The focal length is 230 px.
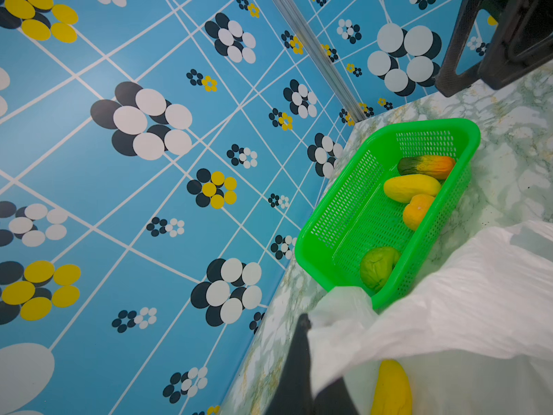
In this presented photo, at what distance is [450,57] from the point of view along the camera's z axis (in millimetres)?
148

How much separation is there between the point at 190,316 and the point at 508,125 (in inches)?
29.99

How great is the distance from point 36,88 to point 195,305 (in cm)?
47.2

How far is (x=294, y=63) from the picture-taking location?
73.4 cm

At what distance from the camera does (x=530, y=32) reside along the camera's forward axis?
3.91 inches

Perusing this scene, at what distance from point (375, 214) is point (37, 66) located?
687 mm

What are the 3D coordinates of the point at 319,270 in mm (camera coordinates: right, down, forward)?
(89, 113, 453)

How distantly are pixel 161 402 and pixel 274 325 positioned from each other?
0.835 ft

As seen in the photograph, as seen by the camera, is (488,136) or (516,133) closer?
(516,133)

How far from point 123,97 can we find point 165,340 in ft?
1.560

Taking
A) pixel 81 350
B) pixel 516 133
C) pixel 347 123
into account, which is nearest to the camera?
pixel 516 133

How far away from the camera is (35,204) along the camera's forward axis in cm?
45.0

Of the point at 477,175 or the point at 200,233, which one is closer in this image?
the point at 477,175

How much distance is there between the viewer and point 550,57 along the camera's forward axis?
0.093 metres

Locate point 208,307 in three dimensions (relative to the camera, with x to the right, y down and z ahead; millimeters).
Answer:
(-152, 217, 587)

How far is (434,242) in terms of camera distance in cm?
37.4

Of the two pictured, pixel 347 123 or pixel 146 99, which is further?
pixel 347 123

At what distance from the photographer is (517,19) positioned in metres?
0.091

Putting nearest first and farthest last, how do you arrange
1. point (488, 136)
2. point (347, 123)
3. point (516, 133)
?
1. point (516, 133)
2. point (488, 136)
3. point (347, 123)

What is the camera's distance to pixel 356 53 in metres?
0.706

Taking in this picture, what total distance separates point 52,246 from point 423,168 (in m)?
0.688

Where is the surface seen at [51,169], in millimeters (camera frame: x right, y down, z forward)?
(-380, -63, 459)

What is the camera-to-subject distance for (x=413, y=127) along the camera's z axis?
45.3cm
